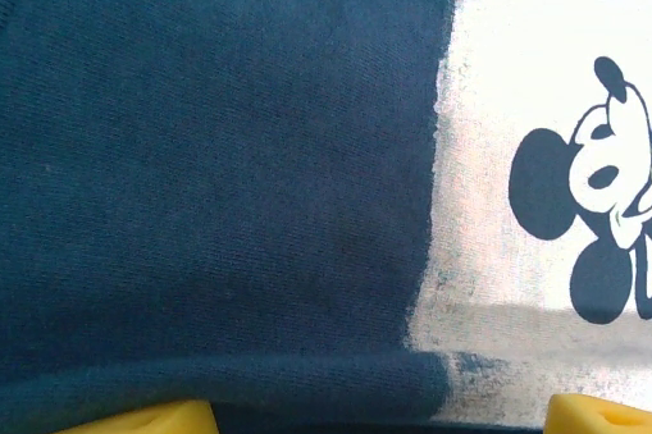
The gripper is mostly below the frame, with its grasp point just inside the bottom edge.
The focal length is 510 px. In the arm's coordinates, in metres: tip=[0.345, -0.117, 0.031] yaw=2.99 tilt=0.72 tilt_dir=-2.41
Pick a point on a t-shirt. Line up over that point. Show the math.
T-shirt: pixel (425, 178)
Spot straight below the gripper: (363, 415)
Gap right in the image: about 0.020 m
Gap up in the image: about 0.049 m
Image right, in the arm's axes = (cos(yaw), sin(yaw)) = (cos(2.99), sin(2.99)) = (-0.989, 0.151)
Image up, in the arm's axes = (-sin(yaw), cos(yaw)) = (-0.151, -0.989)
Move = gap right * image right + gap up * image up = 0.020 * (-0.989, 0.151) + 0.049 * (-0.151, -0.989) = (-0.027, -0.045) m
Goal = tip + move = (0.345, -0.117) + (-0.027, -0.045) = (0.318, -0.162) m
Length of the move = sqrt((-0.027)^2 + (-0.045)^2) = 0.052 m
Lined up already (within 0.02 m)? 0.052 >= 0.02, so no
